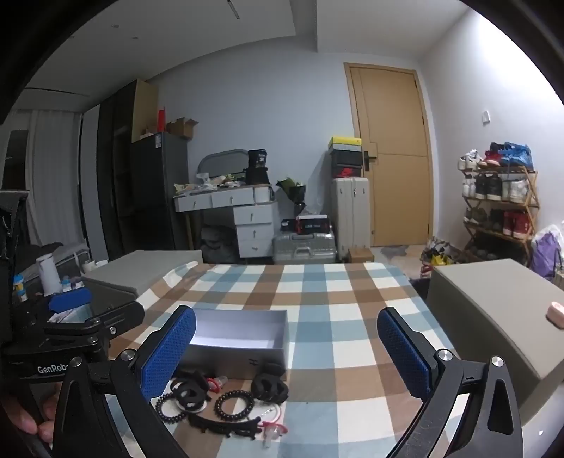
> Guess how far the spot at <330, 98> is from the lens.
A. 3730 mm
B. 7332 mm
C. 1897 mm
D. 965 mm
C.
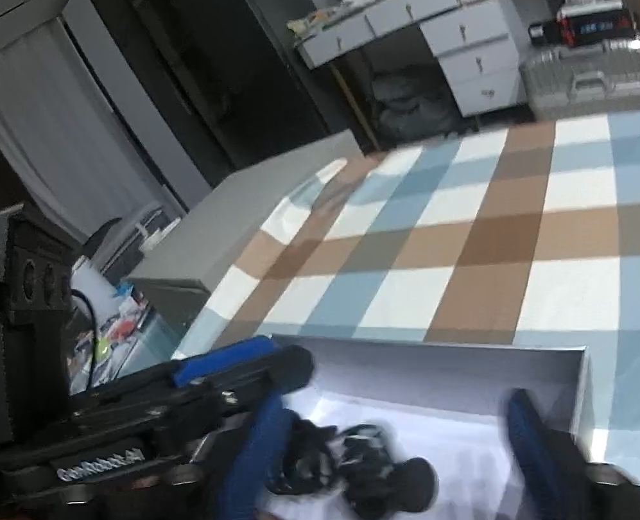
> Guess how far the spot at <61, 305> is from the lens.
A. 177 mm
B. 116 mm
A.
